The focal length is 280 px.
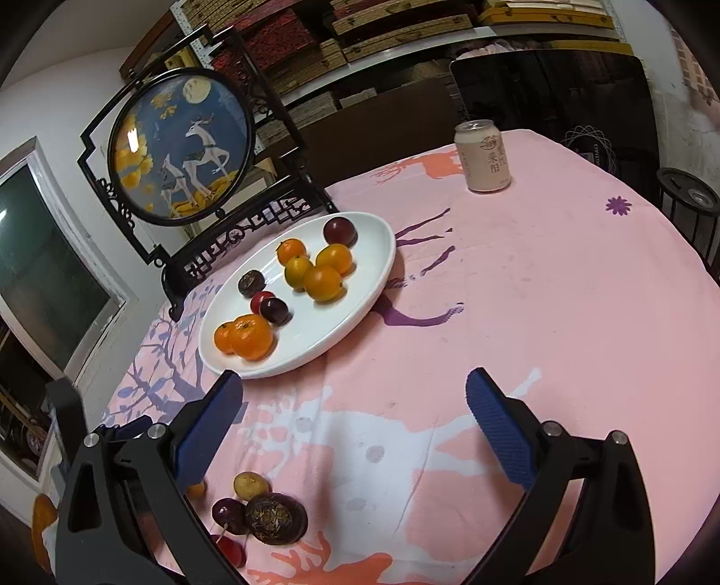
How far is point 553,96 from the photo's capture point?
1.228 metres

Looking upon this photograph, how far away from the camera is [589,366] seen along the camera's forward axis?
125 mm

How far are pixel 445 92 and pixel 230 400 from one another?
116.0 centimetres

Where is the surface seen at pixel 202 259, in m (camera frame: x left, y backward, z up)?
(0.319, -0.508, 0.070)

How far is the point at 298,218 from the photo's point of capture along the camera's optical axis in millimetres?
521

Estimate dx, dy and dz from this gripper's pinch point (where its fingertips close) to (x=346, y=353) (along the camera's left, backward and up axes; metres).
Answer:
(0.010, -0.101, -0.014)

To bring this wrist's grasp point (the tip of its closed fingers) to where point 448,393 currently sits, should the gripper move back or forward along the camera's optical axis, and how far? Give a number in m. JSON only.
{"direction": "forward", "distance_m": 0.038}

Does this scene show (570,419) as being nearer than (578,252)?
Yes

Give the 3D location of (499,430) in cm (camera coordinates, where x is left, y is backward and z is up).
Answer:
(-5.0, -7.9, -4.8)

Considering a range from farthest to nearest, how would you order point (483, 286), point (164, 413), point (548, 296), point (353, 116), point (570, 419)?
point (353, 116) > point (164, 413) > point (483, 286) > point (548, 296) > point (570, 419)

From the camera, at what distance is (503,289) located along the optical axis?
20.5cm

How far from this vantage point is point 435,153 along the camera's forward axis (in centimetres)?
50.0

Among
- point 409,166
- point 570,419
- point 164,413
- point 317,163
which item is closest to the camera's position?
point 570,419

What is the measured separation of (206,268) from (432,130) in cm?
95.5

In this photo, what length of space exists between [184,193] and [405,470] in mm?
541

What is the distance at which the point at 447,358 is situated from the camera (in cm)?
18.7

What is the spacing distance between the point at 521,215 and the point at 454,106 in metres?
0.897

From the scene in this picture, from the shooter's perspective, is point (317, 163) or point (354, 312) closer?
point (354, 312)

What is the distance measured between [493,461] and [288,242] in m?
0.333

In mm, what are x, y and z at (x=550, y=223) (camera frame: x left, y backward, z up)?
(-199, -227, 72)

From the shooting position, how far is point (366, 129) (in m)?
0.991

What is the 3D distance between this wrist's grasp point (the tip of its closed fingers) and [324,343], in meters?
0.081

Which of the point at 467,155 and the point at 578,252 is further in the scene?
the point at 467,155

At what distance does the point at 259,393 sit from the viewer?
9.38 inches

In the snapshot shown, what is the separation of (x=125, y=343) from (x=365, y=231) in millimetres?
1341

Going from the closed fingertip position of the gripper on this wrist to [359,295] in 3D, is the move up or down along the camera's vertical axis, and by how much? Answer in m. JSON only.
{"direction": "up", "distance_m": 0.035}

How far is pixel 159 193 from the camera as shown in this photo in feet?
1.326
